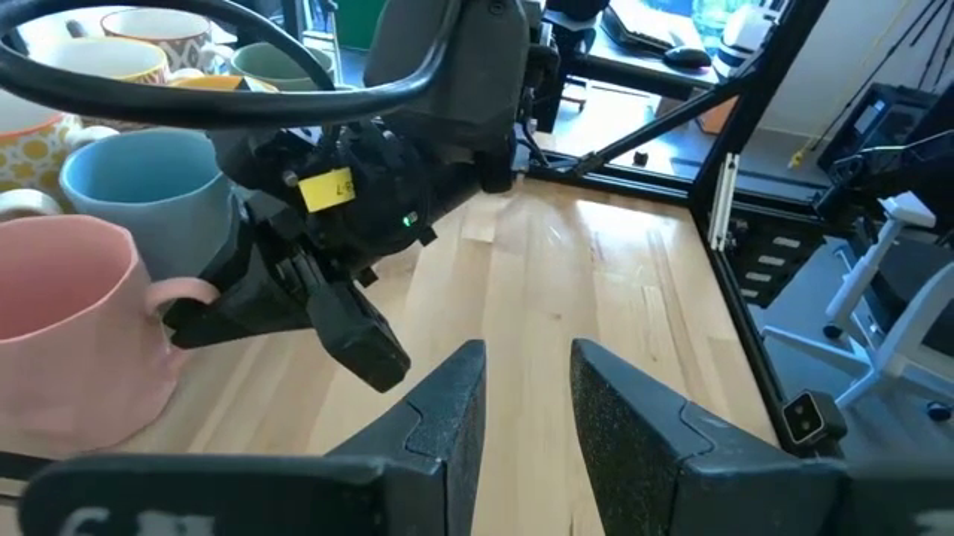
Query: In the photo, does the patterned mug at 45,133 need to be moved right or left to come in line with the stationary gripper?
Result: Right.
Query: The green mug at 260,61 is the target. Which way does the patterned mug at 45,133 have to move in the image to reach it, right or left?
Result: Right.
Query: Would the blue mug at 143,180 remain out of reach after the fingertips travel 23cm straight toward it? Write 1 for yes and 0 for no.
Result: 1
